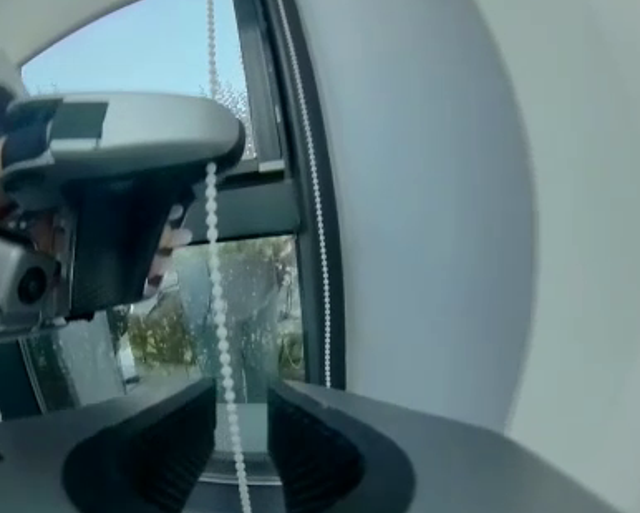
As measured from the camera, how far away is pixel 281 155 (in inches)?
11.75

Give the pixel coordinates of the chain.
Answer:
[214,286]

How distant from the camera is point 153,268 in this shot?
0.347ft

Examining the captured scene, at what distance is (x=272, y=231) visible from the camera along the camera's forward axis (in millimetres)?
324

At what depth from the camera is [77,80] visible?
296 millimetres

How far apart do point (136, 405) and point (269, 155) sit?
297 mm

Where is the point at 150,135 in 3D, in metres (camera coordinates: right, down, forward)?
(-0.059, -0.046, 0.072)

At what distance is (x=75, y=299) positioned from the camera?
0.269 ft

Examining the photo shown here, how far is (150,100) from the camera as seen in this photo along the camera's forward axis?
71 mm

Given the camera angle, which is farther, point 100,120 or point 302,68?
point 302,68

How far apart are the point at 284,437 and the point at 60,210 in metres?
0.140

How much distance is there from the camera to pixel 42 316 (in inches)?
2.75

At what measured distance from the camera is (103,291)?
0.298 ft

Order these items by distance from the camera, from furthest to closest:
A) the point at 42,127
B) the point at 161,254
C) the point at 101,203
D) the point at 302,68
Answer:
the point at 302,68 → the point at 161,254 → the point at 101,203 → the point at 42,127

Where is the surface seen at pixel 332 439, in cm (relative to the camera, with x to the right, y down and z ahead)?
(0.6, 5.2, 6.5)

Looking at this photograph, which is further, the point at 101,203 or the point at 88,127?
the point at 101,203

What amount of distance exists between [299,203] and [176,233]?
0.217m

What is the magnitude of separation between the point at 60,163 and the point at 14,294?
2.32 inches
